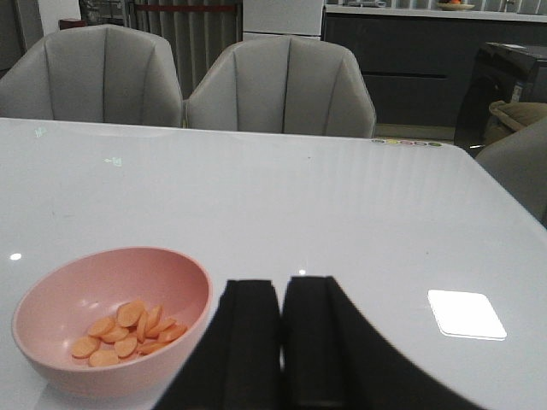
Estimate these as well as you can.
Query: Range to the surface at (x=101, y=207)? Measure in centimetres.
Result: 55.2
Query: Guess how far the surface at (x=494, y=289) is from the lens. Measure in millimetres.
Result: 428
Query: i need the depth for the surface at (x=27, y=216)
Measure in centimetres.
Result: 52.7
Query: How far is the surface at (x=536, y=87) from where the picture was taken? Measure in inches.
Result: 60.4
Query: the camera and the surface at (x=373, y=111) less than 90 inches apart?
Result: yes
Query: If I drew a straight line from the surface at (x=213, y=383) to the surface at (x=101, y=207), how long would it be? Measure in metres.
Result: 0.523
